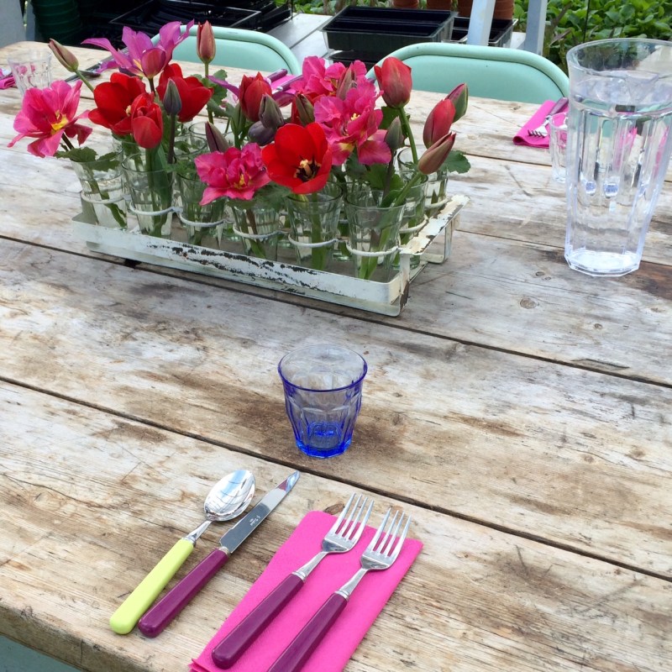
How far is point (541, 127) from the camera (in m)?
1.560
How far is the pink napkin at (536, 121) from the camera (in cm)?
155.1
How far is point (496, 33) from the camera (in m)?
3.178
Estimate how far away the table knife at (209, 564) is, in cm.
68.3
